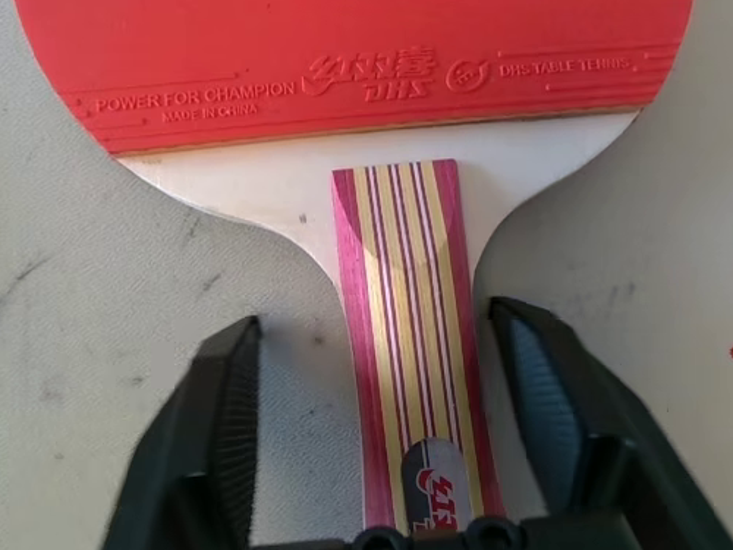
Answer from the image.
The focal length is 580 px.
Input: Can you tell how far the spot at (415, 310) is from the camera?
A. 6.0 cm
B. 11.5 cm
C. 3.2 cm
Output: B
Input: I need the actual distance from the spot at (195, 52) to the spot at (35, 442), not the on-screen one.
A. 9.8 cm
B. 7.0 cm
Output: A
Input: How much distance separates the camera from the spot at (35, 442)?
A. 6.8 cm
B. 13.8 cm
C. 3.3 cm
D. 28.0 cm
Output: B
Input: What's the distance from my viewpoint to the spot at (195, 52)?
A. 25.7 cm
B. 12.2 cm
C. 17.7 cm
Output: B
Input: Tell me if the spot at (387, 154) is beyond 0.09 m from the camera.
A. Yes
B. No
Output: A
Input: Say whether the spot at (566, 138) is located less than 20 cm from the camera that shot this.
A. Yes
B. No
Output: A
